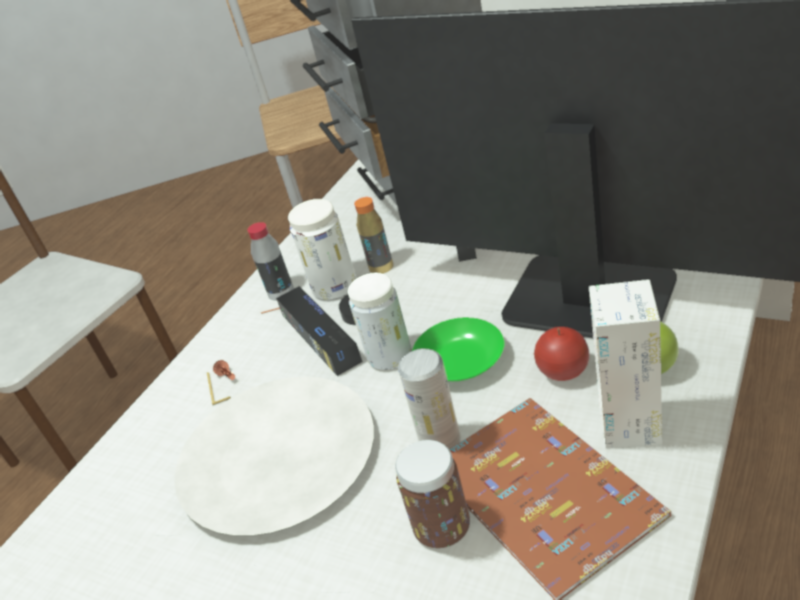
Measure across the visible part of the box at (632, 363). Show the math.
True size ≈ 6.7 cm
Endpoints: (596, 367), (660, 361)
Size in the image = √((660 − 596)² + (367 − 361)²) = 64 px
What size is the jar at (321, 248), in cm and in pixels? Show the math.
True size ≈ 15.9 cm
Endpoints: (306, 201), (338, 297)
Size in the image = √((338 − 306)² + (297 − 201)²) = 101 px
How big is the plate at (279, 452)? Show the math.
True size ≈ 25.9 cm
Endpoints: (180, 502), (367, 409)
Size in the image = √((367 − 180)² + (502 − 409)²) = 209 px
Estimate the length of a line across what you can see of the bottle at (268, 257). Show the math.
True size ≈ 12.5 cm
Endpoints: (255, 224), (282, 294)
Size in the image = √((282 − 255)² + (294 − 224)²) = 75 px
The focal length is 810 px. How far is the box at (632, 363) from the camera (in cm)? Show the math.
Distance from the camera = focal length × true size ÷ size in the image = 810 × 6.7 ÷ 64 = 84.8 cm
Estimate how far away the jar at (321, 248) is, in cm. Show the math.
Distance from the camera = focal length × true size ÷ size in the image = 810 × 15.9 ÷ 101 = 127.5 cm
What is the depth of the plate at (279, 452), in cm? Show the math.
Distance from the camera = focal length × true size ÷ size in the image = 810 × 25.9 ÷ 209 = 100.4 cm
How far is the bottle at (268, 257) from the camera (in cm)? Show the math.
Distance from the camera = focal length × true size ÷ size in the image = 810 × 12.5 ÷ 75 = 135.0 cm
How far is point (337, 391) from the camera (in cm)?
109.4
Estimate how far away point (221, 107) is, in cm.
342.5
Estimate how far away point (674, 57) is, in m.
0.886
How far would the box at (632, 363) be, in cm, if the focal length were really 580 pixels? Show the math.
Distance from the camera = focal length × true size ÷ size in the image = 580 × 6.7 ÷ 64 = 60.7 cm
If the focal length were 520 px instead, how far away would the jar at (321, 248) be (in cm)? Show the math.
Distance from the camera = focal length × true size ÷ size in the image = 520 × 15.9 ÷ 101 = 81.9 cm
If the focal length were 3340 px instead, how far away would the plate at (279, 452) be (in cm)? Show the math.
Distance from the camera = focal length × true size ÷ size in the image = 3340 × 25.9 ÷ 209 = 413.9 cm
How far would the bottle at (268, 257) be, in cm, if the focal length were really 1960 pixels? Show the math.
Distance from the camera = focal length × true size ÷ size in the image = 1960 × 12.5 ÷ 75 = 326.7 cm
